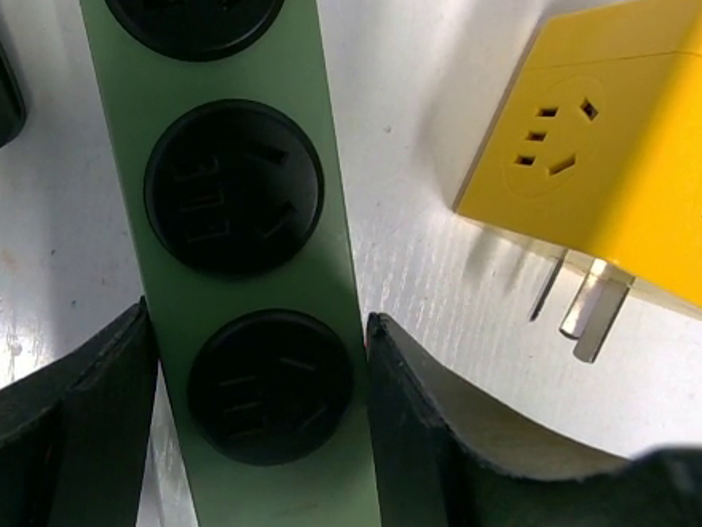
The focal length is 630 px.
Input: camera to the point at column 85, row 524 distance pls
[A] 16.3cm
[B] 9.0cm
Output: B
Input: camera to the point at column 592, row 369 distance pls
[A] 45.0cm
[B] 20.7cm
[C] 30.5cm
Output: B
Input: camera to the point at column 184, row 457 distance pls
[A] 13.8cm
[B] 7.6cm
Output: A
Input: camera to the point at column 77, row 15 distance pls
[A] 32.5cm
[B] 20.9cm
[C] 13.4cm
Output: C
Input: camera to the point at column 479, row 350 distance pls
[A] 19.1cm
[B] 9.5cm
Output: A
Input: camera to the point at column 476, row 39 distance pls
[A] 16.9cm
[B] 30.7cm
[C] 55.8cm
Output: A
